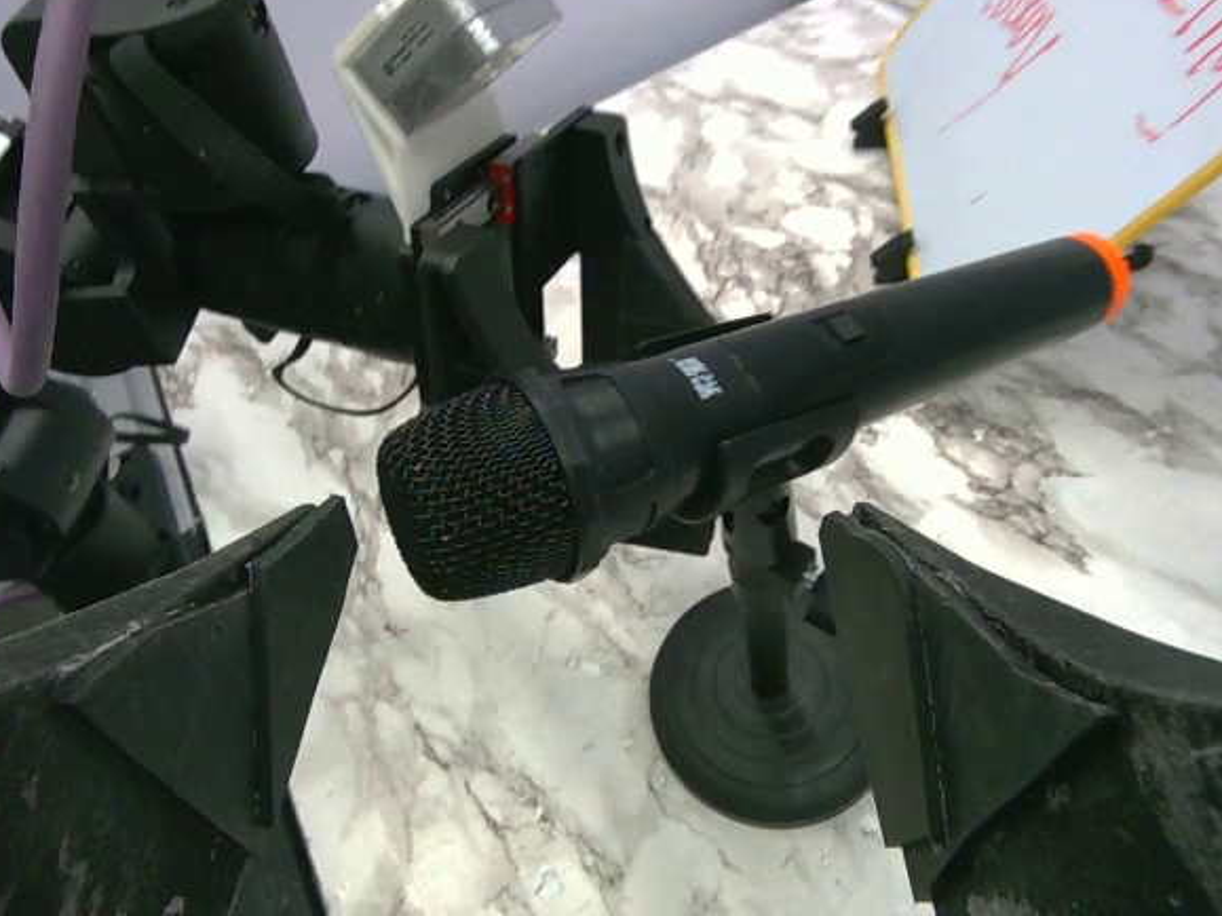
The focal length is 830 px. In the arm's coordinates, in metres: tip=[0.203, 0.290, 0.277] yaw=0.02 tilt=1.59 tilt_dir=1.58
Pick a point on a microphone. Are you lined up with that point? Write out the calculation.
Microphone: at (516, 482)
Going straight down, the gripper lands at: (711, 871)
Gap right in the picture ~ -0.017 m
Gap up in the picture ~ 0.016 m
Picture right, in the arm's axes = (cos(yaw), sin(yaw)) = (cos(0.02), sin(0.02)) = (1.000, 0.020)
Picture up, in the arm's axes = (-sin(yaw), cos(yaw)) = (-0.020, 1.000)
Move = gap right * picture right + gap up * picture up = -0.017 * (1.000, 0.020) + 0.016 * (-0.020, 1.000) = (-0.017, 0.016) m
Target = tip + move = (0.203, 0.290) + (-0.017, 0.016) = (0.186, 0.306) m
Distance to move = sqrt((-0.017)**2 + 0.016**2) = 0.023 m
Lined up (within 0.02 m)? 0.023 >= 0.02, so no
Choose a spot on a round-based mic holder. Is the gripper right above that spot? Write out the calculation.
Round-based mic holder: at (750, 693)
Going straight down, the gripper lands at: (711, 871)
Gap right in the picture ~ 0.024 m
Gap up in the picture ~ 0.068 m
Picture right, in the arm's axes = (cos(yaw), sin(yaw)) = (cos(0.02), sin(0.02)) = (1.000, 0.020)
Picture up, in the arm's axes = (-sin(yaw), cos(yaw)) = (-0.020, 1.000)
Move = gap right * picture right + gap up * picture up = 0.024 * (1.000, 0.020) + 0.068 * (-0.020, 1.000) = (0.023, 0.068) m
Target = tip + move = (0.203, 0.290) + (0.023, 0.068) = (0.226, 0.358) m
Distance to move = sqrt(0.023**2 + 0.068**2) = 0.072 m
Lined up (within 0.02 m)? 0.072 >= 0.02, so no
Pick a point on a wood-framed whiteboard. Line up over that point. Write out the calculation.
Wood-framed whiteboard: at (1096, 60)
Going straight down, the gripper lands at: (711, 871)
Gap right in the picture ~ 0.239 m
Gap up in the picture ~ 0.333 m
Picture right, in the arm's axes = (cos(yaw), sin(yaw)) = (cos(0.02), sin(0.02)) = (1.000, 0.020)
Picture up, in the arm's axes = (-sin(yaw), cos(yaw)) = (-0.020, 1.000)
Move = gap right * picture right + gap up * picture up = 0.239 * (1.000, 0.020) + 0.333 * (-0.020, 1.000) = (0.232, 0.338) m
Target = tip + move = (0.203, 0.290) + (0.232, 0.338) = (0.435, 0.628) m
Distance to move = sqrt(0.232**2 + 0.338**2) = 0.410 m
Lined up before moving (within 0.02 m)? 0.410 >= 0.02, so no
